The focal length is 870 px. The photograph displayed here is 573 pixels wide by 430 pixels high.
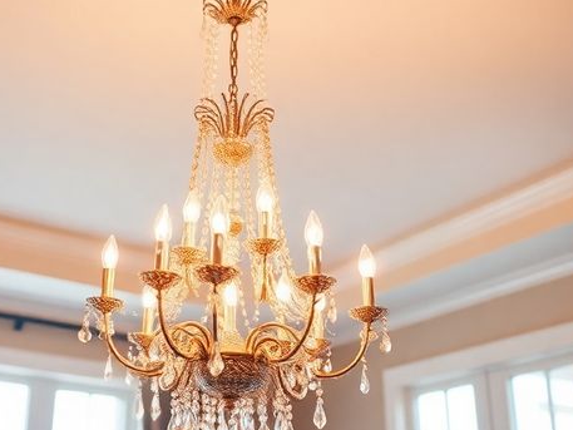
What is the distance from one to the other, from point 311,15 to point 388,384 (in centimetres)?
279

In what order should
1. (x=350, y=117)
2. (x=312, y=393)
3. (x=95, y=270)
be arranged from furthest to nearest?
(x=312, y=393), (x=95, y=270), (x=350, y=117)

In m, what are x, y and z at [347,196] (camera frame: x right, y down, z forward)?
(0.28, -0.09, 4.06)

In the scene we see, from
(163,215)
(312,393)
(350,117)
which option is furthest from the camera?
(312,393)

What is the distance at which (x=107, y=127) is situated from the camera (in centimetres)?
341

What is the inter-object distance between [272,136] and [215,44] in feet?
2.20

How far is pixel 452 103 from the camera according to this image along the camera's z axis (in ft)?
10.9

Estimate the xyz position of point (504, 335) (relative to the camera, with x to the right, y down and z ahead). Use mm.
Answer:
(1095, 610, 4495)

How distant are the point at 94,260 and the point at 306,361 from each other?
8.41 ft

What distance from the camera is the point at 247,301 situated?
204 inches

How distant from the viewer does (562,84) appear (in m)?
3.21

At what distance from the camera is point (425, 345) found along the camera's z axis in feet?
16.2

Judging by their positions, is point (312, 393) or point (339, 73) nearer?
point (339, 73)

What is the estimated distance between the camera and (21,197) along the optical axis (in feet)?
13.2

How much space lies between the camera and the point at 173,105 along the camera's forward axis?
3290 mm

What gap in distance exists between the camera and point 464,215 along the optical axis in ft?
13.9

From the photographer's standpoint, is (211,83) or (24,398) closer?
(211,83)

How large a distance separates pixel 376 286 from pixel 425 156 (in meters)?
1.11

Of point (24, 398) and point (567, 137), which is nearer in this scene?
point (567, 137)

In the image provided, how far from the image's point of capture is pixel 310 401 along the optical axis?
572cm

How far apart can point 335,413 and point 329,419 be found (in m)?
0.07

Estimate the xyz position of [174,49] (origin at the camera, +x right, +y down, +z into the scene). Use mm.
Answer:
(-382, -563, 2953)

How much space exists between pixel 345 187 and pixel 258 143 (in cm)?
70
